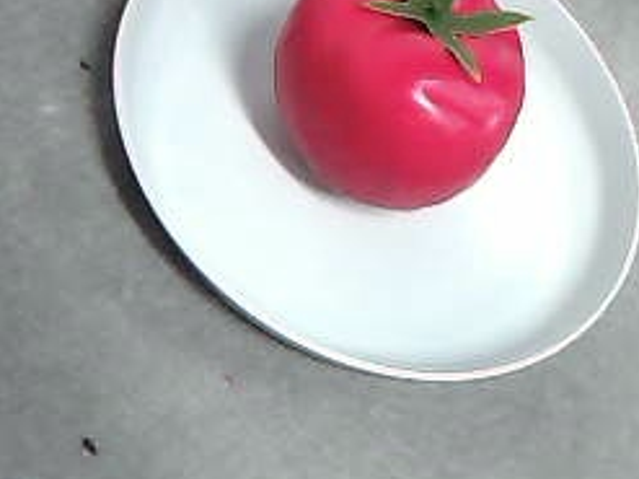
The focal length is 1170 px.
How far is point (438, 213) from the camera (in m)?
0.400
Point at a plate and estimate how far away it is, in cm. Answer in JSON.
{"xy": [472, 286], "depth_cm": 39.2}
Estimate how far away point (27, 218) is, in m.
0.341
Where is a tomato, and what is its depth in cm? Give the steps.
Pixel: (397, 53)
Endpoints: (283, 33), (518, 107)
Apparent span = sqrt((518 - 283)**2 + (107 - 33)**2) = 246 px
Physical span ~ 7.5 cm
Depth = focal length * physical span / apparent span = 1170 * 7.5 / 246 = 35.7 cm
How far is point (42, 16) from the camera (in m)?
0.373
